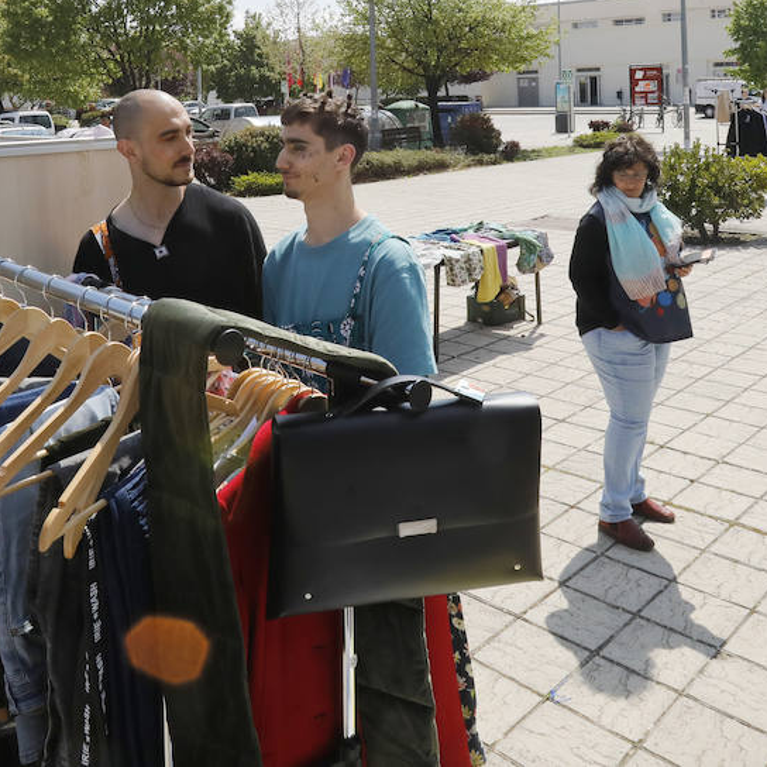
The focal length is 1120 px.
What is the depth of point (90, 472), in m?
1.75
